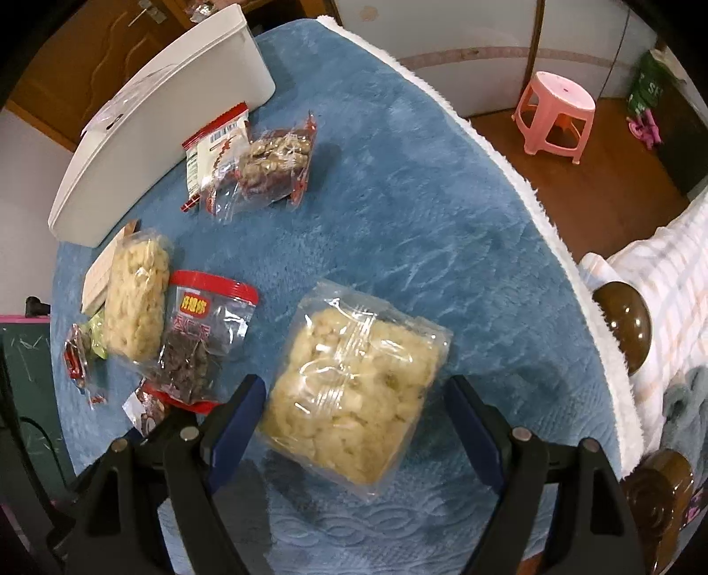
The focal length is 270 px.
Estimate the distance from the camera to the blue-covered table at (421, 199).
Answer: 13.3 cm
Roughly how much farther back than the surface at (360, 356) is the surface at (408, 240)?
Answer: 3.2 cm
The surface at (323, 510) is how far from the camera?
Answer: 11.4 cm
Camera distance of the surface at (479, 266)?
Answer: 12.0 cm
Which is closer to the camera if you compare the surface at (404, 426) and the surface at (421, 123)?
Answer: the surface at (404, 426)
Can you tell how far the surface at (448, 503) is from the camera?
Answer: 10.2 cm
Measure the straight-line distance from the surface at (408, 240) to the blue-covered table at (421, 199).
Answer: 2.6 cm
